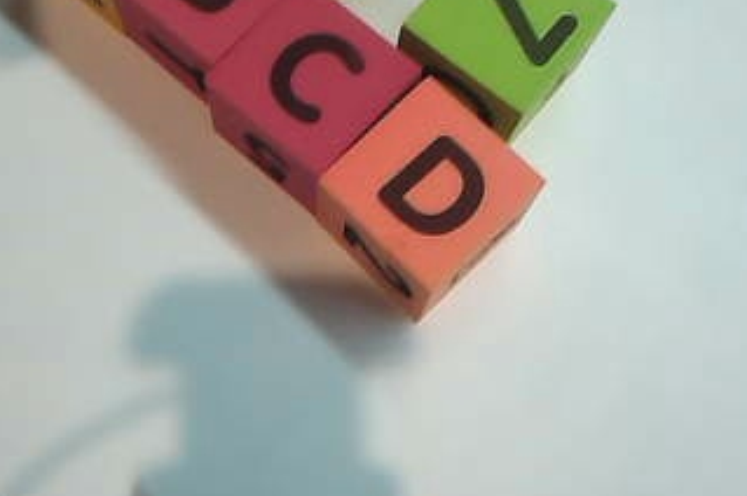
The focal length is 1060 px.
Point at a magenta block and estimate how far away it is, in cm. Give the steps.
Pixel: (312, 76)
Endpoints: (242, 38), (360, 135)
Size in pixels = √((360 - 242)² + (135 - 38)²) = 153 px
True size ≈ 5.0 cm
Depth = focal length · true size / size in pixels = 1060 · 5.0 / 153 = 34.6 cm
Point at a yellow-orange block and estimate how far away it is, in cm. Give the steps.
Pixel: (432, 186)
Endpoints: (358, 259), (487, 130)
Size in pixels = √((487 - 358)² + (259 - 130)²) = 182 px
True size ≈ 6.0 cm
Depth = focal length · true size / size in pixels = 1060 · 6.0 / 182 = 34.9 cm
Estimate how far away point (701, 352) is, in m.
0.359
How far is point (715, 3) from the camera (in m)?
0.400
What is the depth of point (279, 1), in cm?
35.1
